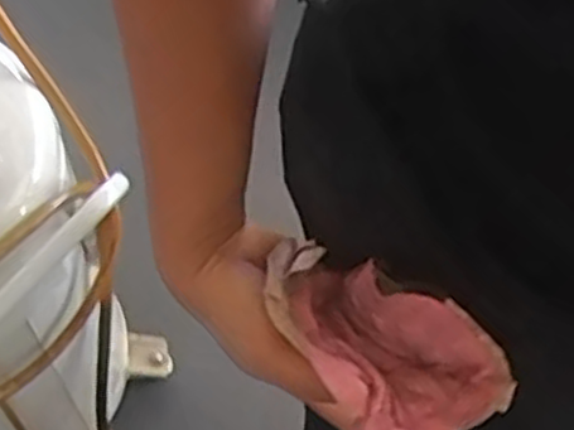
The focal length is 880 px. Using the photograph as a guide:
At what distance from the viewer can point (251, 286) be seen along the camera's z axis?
0.49 meters

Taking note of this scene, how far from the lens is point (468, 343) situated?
49.6 centimetres

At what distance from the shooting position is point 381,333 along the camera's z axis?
1.627 ft

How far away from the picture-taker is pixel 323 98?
0.54 meters

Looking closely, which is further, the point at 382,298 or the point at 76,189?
the point at 76,189

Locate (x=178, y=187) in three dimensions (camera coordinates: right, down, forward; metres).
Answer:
(-0.061, -0.016, 0.492)

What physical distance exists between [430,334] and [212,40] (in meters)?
0.20

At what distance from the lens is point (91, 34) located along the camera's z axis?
169.8 cm

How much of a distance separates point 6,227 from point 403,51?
19.90 inches

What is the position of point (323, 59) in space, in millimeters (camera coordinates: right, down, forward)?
(22, -93, 528)

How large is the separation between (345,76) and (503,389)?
0.19 metres

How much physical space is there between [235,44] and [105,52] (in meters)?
1.30

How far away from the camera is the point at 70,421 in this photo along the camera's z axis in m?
1.21

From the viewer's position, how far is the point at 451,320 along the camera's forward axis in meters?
0.49

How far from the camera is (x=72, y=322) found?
0.97 metres

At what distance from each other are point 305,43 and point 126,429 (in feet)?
3.08

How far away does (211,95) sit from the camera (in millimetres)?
482

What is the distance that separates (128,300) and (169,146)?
0.89 meters

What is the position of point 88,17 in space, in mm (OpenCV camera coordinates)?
(-391, -392, 1699)

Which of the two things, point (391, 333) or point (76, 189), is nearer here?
point (391, 333)

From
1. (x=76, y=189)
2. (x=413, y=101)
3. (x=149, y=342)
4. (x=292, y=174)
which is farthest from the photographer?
(x=149, y=342)

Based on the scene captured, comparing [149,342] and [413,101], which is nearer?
[413,101]

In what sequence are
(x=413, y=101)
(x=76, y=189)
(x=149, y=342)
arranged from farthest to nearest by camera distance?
(x=149, y=342)
(x=76, y=189)
(x=413, y=101)
